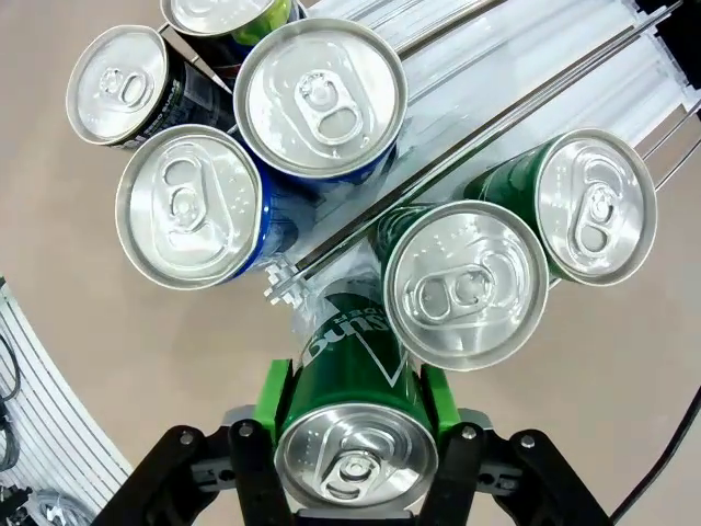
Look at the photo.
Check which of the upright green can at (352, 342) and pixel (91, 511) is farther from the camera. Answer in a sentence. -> Of the upright green can at (352, 342) and pixel (91, 511), the one with the larger depth is pixel (91, 511).
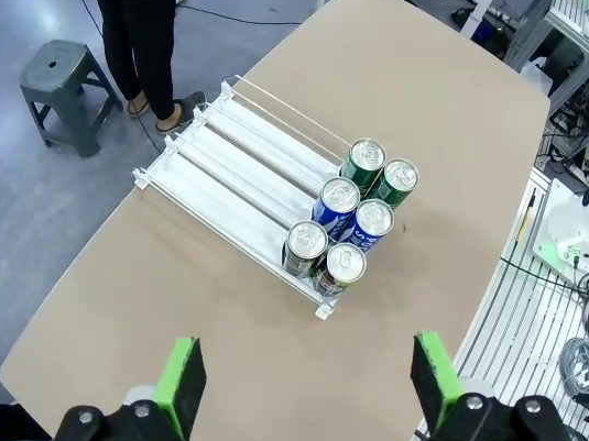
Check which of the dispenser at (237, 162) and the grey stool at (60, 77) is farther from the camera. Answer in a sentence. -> Of the dispenser at (237, 162) and the grey stool at (60, 77), the one with the larger depth is the grey stool.
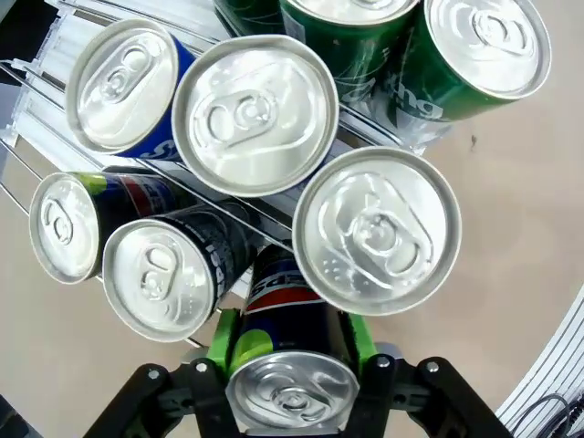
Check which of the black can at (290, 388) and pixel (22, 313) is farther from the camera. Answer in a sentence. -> Of the black can at (290, 388) and pixel (22, 313), the one with the larger depth is pixel (22, 313).
